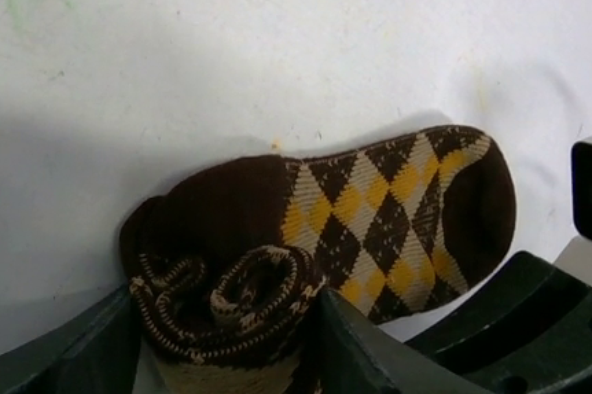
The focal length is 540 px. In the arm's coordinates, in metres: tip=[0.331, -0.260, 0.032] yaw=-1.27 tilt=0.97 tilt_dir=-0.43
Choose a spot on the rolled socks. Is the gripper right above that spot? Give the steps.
Rolled socks: pixel (389, 217)
Going straight down, the gripper lands at: (228, 297)
Offset right in the image ≈ 0.089 m
Offset up in the image ≈ 0.011 m
Image right, in the arm's axes = (cos(yaw), sin(yaw)) = (cos(-1.27), sin(-1.27)) = (0.296, -0.955)
Image up, in the arm's axes = (-sin(yaw), cos(yaw)) = (0.955, 0.296)
Move = offset right × image right + offset up × image up = 0.089 × (0.296, -0.955) + 0.011 × (0.955, 0.296) = (0.037, -0.082) m
New position = tip + move = (0.331, -0.260) + (0.037, -0.082) = (0.368, -0.342) m
Distance to move = √(0.037² + (-0.082)²) = 0.090 m
Lined up (within 0.02 m)? 0.090 ≥ 0.02, so no
